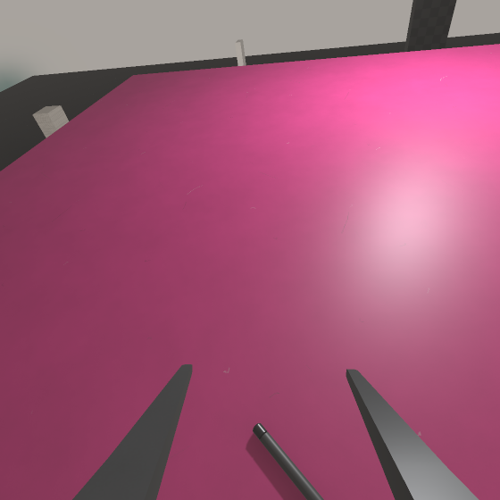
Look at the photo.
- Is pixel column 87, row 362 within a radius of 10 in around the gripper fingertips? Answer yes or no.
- yes
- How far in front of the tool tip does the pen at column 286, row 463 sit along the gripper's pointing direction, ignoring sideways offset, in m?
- 0.021 m in the pointing direction.
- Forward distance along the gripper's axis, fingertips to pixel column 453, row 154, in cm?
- Roughly 32.5 cm.
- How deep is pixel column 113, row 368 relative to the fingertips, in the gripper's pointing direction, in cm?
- Roughly 9.8 cm.
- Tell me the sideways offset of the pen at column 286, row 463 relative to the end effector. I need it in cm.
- I'd say 1.3 cm to the right.
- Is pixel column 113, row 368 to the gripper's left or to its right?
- From what I can see, left.
